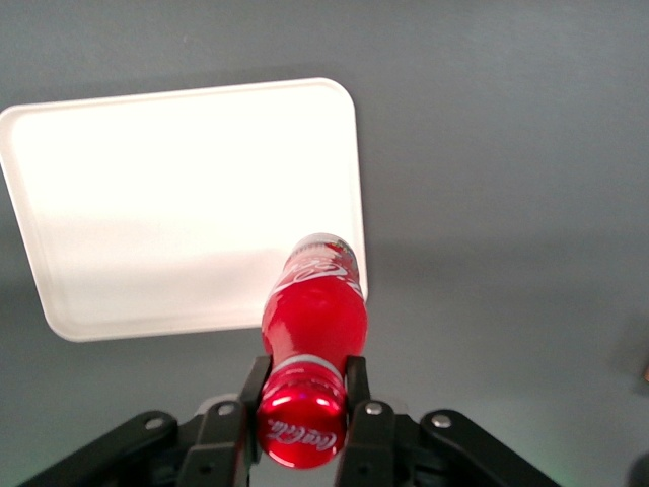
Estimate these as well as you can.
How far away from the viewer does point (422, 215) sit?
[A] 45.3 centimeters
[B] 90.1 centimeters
A
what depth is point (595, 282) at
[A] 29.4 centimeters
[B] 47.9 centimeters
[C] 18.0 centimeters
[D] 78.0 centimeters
B
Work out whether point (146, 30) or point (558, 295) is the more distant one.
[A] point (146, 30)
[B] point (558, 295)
B
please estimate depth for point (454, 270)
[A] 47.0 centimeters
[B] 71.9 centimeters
A
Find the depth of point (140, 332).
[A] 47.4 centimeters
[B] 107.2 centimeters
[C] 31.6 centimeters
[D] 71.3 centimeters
A
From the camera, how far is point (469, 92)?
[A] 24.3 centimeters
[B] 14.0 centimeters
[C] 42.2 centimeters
C
